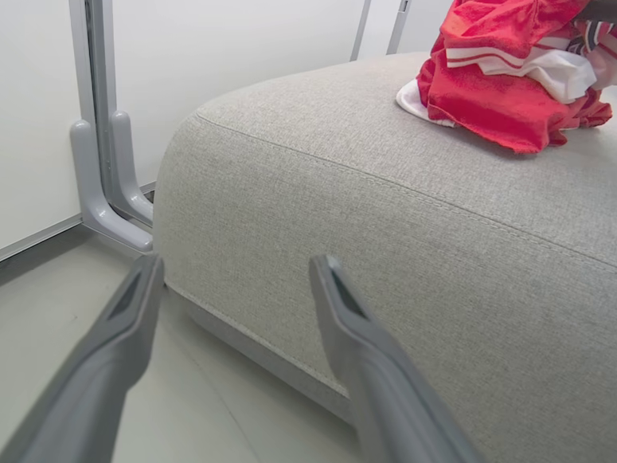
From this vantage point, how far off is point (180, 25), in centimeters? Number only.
69
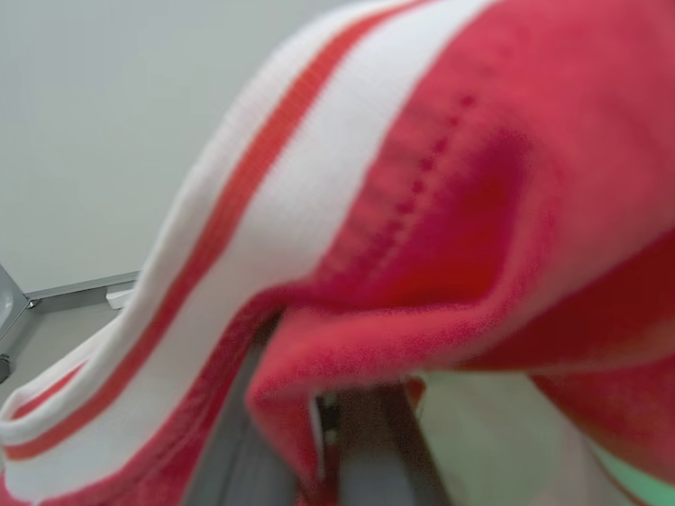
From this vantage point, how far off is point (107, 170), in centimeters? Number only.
78
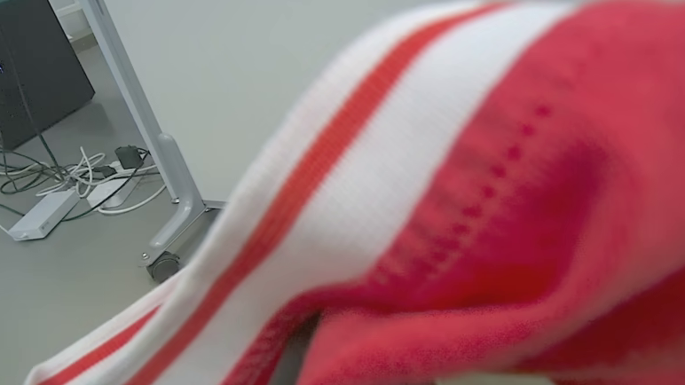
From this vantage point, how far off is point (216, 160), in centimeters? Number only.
91
